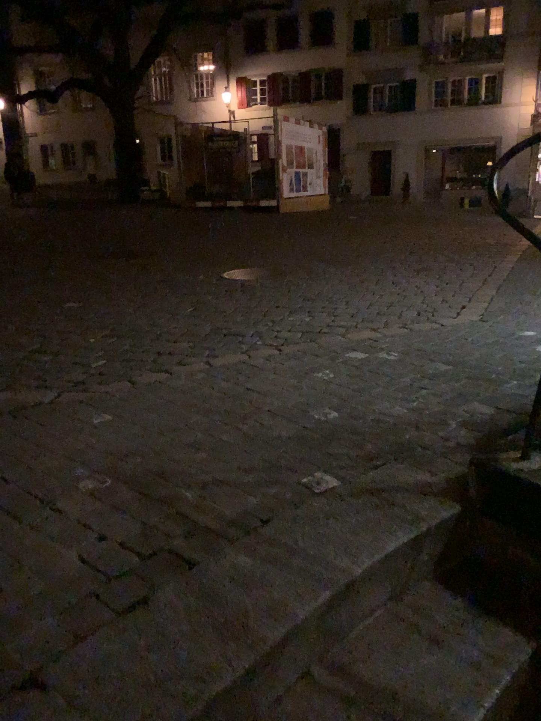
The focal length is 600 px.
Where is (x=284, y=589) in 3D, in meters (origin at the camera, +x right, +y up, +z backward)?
(0.03, -0.54, -1.35)

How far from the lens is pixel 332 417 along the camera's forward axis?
7.59ft

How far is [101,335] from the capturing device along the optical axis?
3.79 meters

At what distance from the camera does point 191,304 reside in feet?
14.8

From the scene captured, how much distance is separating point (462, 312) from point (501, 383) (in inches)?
53.1

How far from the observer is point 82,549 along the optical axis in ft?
4.95

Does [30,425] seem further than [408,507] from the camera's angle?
Yes

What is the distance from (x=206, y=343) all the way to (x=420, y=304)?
1.55 metres

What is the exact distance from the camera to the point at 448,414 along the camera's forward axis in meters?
2.24

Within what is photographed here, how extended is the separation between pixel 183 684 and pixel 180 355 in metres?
2.28

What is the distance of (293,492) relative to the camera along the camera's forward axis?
69.4 inches

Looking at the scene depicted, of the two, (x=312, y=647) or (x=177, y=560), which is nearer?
(x=312, y=647)

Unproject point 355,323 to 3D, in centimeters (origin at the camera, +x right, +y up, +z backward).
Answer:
(53, 18, -370)

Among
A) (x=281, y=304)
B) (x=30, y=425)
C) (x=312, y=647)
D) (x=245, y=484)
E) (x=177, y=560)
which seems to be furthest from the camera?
(x=281, y=304)

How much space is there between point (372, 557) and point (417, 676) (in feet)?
0.87

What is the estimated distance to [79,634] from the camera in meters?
1.22

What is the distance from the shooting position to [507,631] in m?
1.45

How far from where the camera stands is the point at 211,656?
1.16 meters

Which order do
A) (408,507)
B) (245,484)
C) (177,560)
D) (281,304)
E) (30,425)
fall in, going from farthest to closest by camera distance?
(281,304) → (30,425) → (245,484) → (408,507) → (177,560)

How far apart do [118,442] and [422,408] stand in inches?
45.6

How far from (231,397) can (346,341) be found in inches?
39.5

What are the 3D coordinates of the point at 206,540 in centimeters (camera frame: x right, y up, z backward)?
(-16, -48, -153)

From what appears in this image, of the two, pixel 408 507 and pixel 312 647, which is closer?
pixel 312 647
